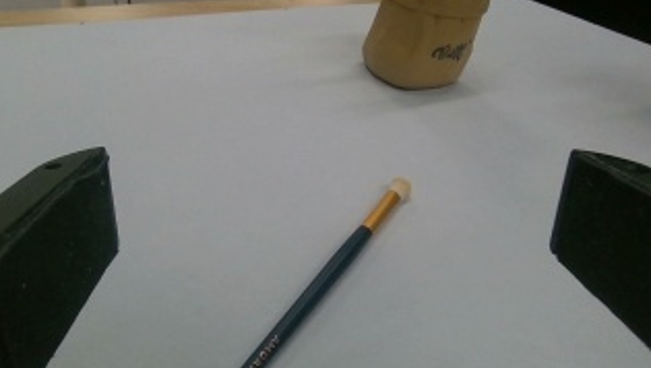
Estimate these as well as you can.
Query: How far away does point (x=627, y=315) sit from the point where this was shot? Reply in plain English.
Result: That's 3.3 in.
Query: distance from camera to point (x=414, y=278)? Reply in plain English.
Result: That's 8.0 in.
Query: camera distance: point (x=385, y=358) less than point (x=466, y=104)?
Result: yes
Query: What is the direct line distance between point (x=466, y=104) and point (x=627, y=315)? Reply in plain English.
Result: Roughly 11.3 in.
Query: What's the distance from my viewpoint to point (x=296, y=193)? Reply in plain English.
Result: 9.1 in from the camera.
